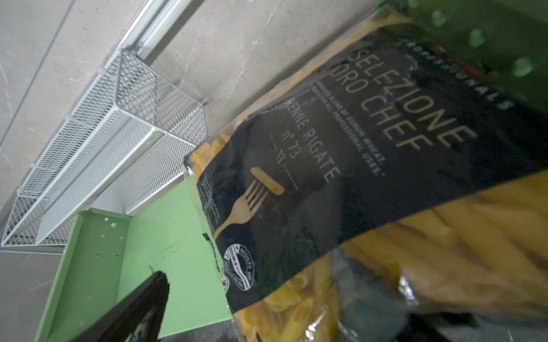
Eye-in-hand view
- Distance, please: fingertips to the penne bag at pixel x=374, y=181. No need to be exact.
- 0.07 meters.
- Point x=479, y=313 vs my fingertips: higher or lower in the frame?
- Lower.
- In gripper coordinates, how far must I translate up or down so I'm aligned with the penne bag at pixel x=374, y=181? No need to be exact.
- Up 0.04 meters.
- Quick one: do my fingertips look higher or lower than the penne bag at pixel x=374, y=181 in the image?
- Lower.
